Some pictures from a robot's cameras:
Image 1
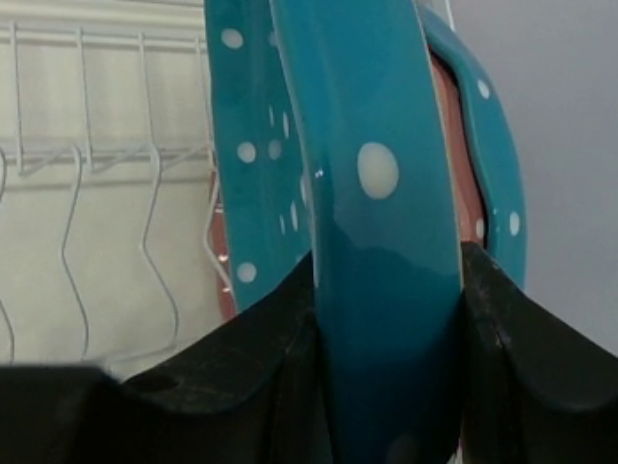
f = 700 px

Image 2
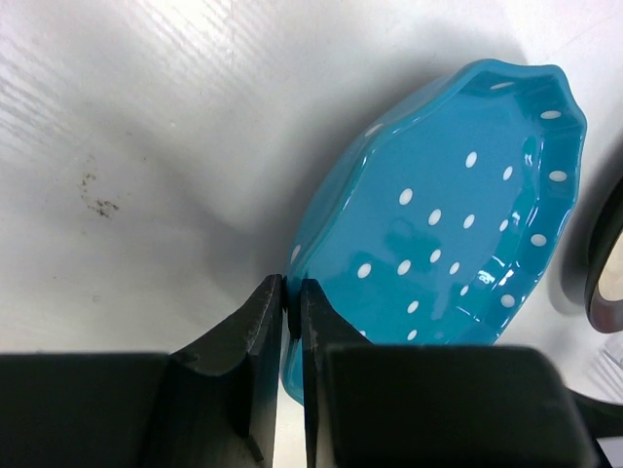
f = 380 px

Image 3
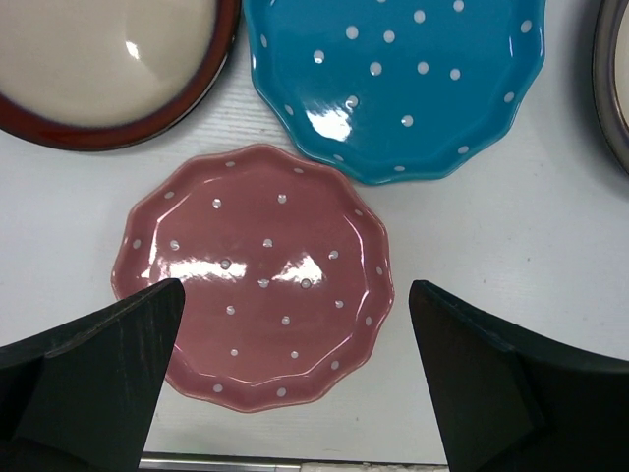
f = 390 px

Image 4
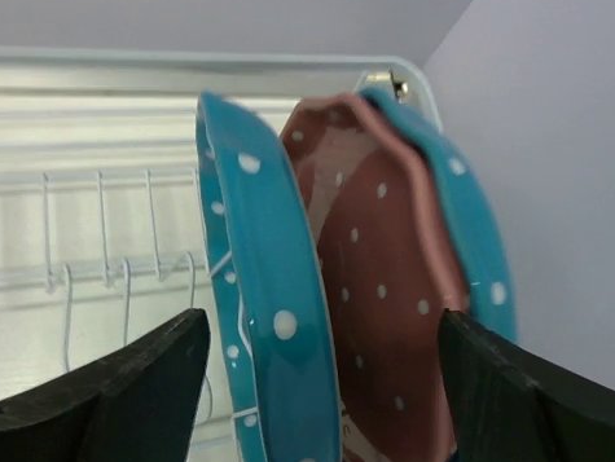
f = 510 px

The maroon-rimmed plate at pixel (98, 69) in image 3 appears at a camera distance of 248 mm.
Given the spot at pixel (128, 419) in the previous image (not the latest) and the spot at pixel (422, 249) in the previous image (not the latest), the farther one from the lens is the spot at pixel (422, 249) in the previous image (not the latest).
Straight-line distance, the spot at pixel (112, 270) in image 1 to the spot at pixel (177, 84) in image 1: 106 mm.
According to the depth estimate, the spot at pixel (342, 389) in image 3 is 319 mm from the camera.
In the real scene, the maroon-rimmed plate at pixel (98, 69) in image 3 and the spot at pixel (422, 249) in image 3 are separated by 259 mm, point to point.
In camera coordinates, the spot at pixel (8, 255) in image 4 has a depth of 308 mm.
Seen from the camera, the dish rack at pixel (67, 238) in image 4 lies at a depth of 321 mm.
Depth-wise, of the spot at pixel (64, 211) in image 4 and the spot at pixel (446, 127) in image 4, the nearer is the spot at pixel (64, 211) in image 4.
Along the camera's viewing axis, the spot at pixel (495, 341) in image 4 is 110 mm out.
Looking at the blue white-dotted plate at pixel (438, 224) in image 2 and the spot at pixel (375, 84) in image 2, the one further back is the blue white-dotted plate at pixel (438, 224) in image 2.
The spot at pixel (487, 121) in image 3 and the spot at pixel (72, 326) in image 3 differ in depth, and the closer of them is the spot at pixel (72, 326) in image 3.
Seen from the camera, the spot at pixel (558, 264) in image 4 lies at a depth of 327 mm.
